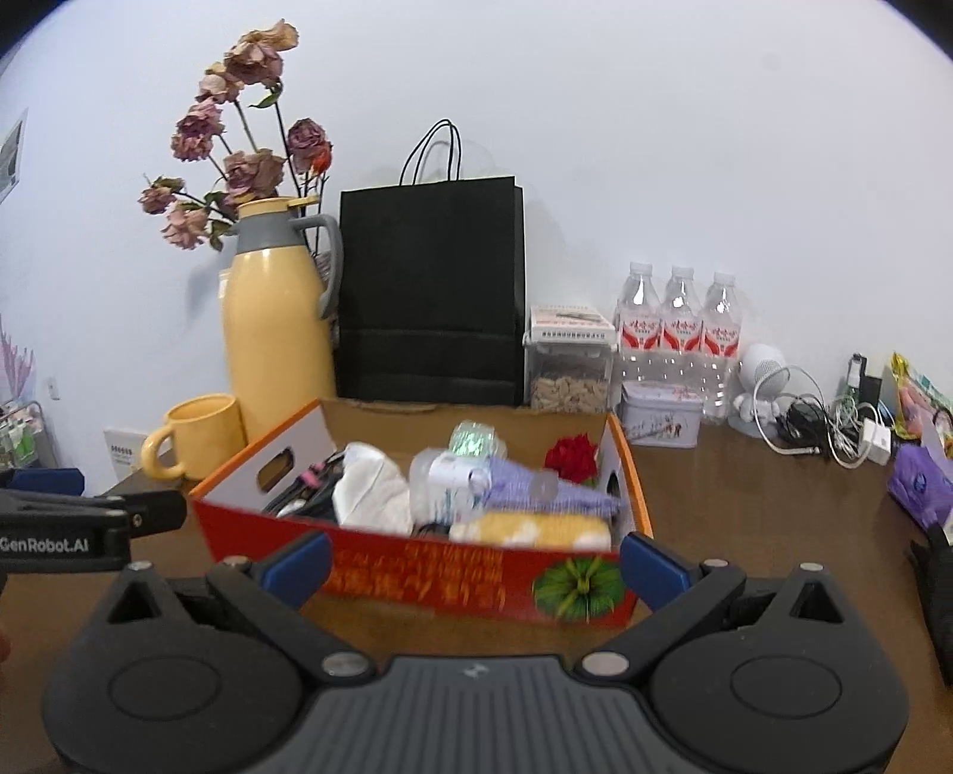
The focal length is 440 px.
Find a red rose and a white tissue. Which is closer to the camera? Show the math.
Red rose: pixel (570, 458), depth: about 41.9 cm
White tissue: pixel (372, 495), depth: about 34.4 cm
Comparison: 34.4 < 41.9
Answer: white tissue
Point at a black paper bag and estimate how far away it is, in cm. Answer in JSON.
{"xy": [432, 307], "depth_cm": 56.5}
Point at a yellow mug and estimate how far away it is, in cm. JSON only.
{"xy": [206, 431], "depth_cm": 43.7}
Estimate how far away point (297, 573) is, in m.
0.104
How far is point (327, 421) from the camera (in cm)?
49.5
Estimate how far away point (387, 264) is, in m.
0.561
